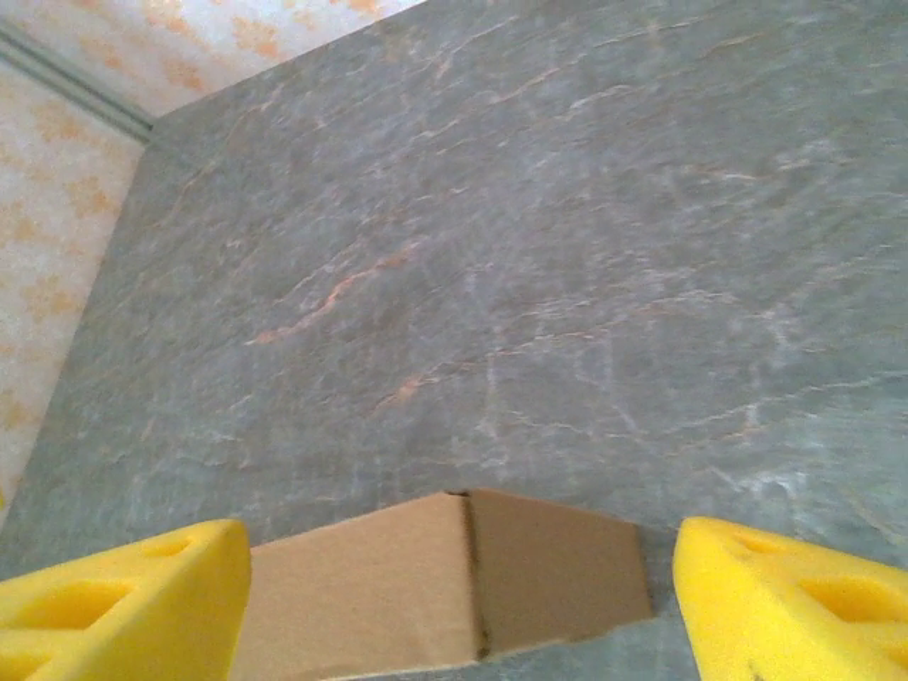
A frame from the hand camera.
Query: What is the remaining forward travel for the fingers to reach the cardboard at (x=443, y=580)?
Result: 3.1 cm
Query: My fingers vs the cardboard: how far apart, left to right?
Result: Left: 0.5 cm
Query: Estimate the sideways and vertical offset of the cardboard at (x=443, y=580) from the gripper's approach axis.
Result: Left: 0.5 cm, down: 4.6 cm
